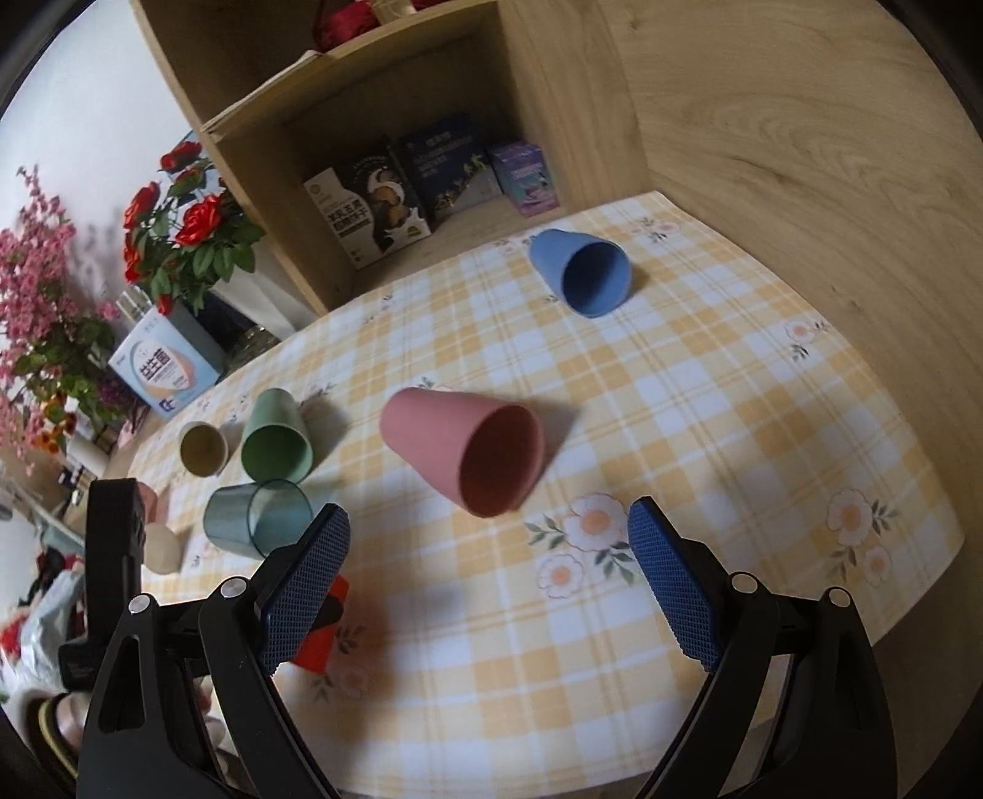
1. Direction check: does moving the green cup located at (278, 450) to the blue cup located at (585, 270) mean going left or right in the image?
right
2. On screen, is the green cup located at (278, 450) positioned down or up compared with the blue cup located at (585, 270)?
down
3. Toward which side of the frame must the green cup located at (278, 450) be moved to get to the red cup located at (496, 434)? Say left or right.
right
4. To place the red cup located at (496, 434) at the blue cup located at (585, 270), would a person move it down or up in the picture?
up
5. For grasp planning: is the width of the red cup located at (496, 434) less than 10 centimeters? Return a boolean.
true
